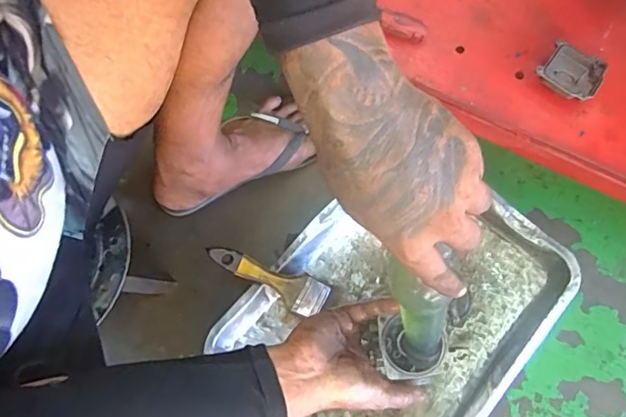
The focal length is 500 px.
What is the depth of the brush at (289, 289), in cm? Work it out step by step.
Edges: (207, 248), (324, 307)
True size across the line of sight ≈ 15.0 cm
Apparent size = √((324 - 207)² + (307 - 248)²) = 131 px
Depth = focal length · true size / apparent size = 500 · 15.0 / 131 = 57.3 cm
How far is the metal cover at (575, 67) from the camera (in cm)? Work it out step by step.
Edges: (537, 66), (595, 95)
True size across the line of sight ≈ 7.2 cm
Apparent size = √((595 - 537)² + (95 - 66)²) = 65 px
Depth = focal length · true size / apparent size = 500 · 7.2 / 65 = 55.4 cm
